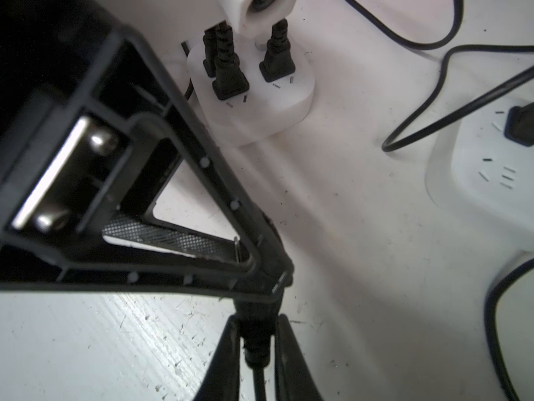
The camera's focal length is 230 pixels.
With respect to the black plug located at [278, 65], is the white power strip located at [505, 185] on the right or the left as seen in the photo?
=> Right.
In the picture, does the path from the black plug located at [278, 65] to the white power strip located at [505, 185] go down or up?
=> Down.
